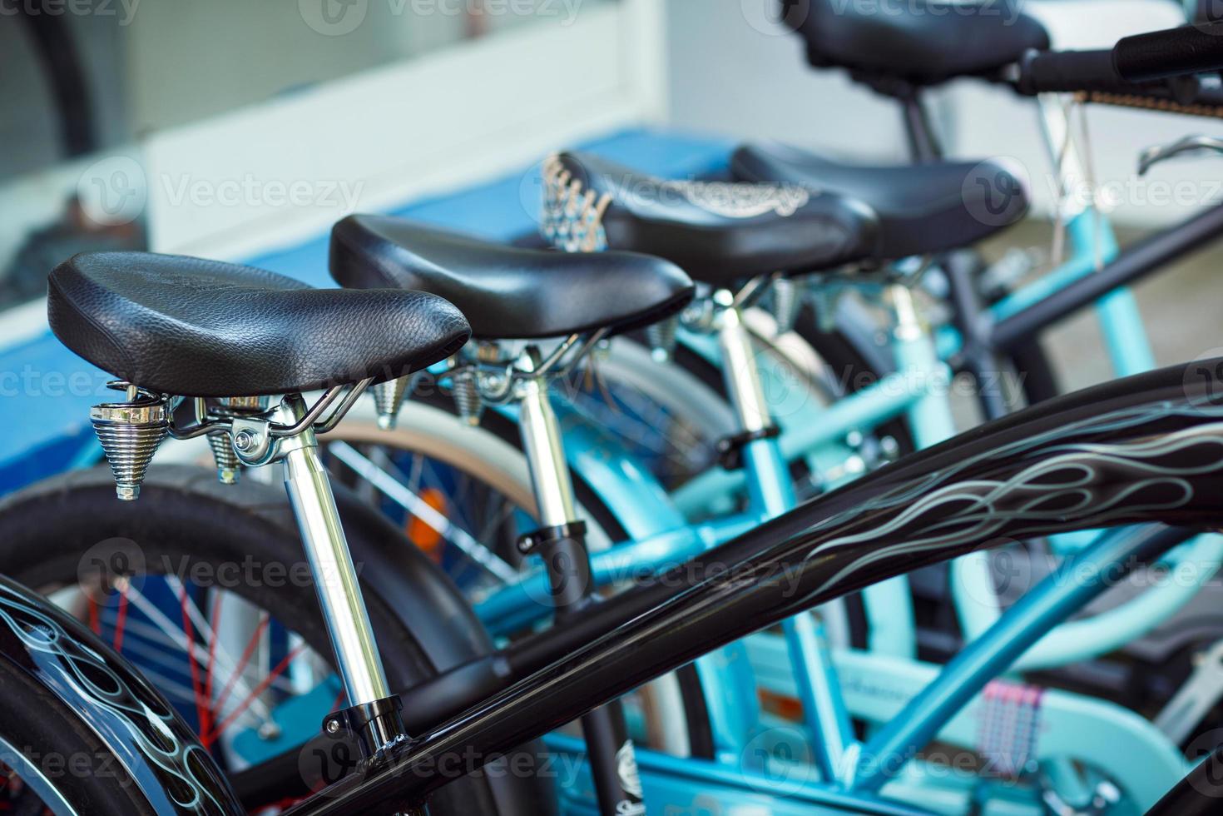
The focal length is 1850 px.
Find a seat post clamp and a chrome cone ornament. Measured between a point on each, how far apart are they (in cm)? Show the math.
Seat post clamp: at (367, 724), depth ≈ 118.9 cm
Chrome cone ornament: at (130, 437), depth ≈ 111.8 cm
Difference across the image ≈ 22.9 cm
Depth difference = 118.9 - 111.8 = 7.1 cm
Distance = √(difference across the image² + depth difference²) = √(22.9² + 7.1²) = 24.0 cm
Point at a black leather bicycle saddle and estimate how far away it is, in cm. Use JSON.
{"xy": [237, 325], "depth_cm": 110.5}
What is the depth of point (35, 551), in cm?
143.9
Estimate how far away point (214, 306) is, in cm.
111.7
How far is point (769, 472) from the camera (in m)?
1.50
